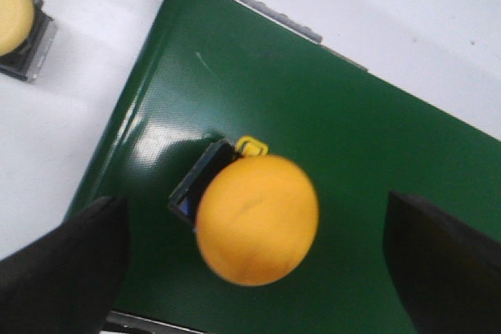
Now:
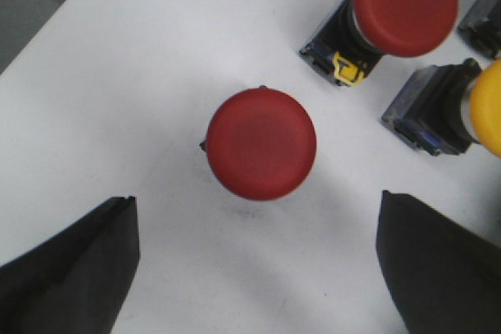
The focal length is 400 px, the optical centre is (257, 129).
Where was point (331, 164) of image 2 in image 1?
out of view
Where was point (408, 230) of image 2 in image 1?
on the gripper
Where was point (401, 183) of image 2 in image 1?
[22, 117]
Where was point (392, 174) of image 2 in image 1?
[9, 111]
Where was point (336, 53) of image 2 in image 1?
out of view
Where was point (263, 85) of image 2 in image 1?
out of view
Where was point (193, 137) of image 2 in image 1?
out of view
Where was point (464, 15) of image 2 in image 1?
out of view
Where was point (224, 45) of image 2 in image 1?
out of view
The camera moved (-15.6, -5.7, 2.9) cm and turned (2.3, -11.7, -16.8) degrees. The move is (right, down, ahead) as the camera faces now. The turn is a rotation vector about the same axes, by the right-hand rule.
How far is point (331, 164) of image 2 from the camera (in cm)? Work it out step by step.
Same point in image 1: out of view, so can't triangulate
Depth by eye ≈ 21.5 cm
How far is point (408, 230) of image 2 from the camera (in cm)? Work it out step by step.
Same point in image 1: it moves with the camera, so can't triangulate
Depth by eye ≈ 10.0 cm
